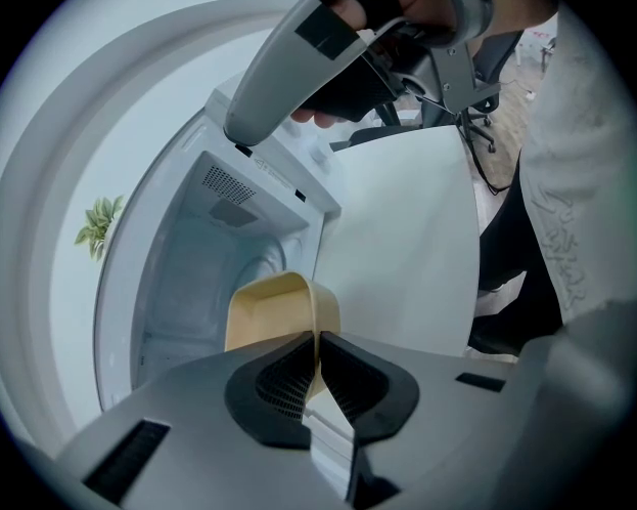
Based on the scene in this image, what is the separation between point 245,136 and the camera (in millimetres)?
63

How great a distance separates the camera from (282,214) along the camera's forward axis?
0.229 m

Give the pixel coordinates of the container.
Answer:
[272,308]

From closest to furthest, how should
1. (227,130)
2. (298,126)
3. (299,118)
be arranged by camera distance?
(227,130), (299,118), (298,126)

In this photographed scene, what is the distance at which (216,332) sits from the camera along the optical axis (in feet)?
1.085

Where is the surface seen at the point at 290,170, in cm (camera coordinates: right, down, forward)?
(-3.7, -11.4, 19.1)

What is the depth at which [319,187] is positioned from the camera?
22.1cm

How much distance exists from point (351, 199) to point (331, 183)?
5.4 centimetres

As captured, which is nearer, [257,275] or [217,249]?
[257,275]

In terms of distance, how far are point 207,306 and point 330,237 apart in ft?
1.154

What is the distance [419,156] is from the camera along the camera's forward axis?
0.215 m

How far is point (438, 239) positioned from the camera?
0.167 meters

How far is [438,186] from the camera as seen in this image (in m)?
0.183

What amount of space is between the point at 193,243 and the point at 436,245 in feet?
1.536

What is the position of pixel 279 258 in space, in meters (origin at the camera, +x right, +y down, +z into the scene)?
(-0.069, 0.006, 0.267)

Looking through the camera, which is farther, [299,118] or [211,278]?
[211,278]

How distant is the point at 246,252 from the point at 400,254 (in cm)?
31.3

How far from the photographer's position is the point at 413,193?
0.673 feet
